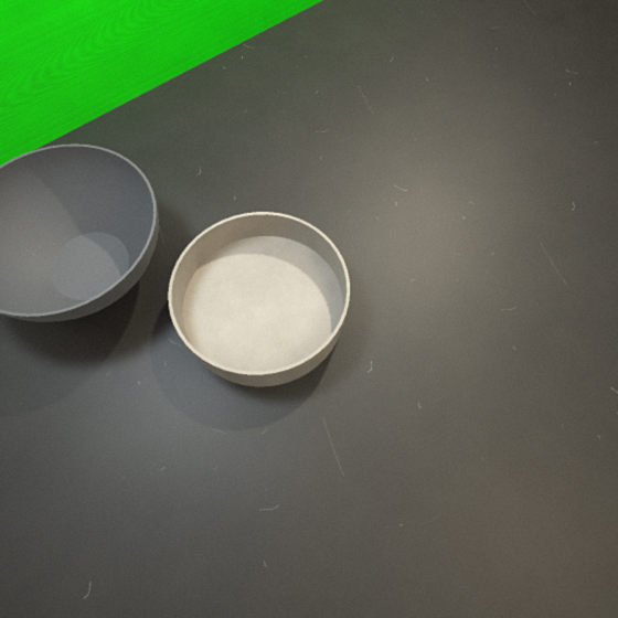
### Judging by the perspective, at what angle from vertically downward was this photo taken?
Around 24°

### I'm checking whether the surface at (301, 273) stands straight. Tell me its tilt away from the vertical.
Around 90°

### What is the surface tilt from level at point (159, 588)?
Around 0°

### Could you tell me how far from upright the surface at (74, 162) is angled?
Around 18°

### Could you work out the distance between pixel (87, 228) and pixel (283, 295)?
Around 8in

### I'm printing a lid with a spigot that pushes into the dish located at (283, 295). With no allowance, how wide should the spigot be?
Around 5in

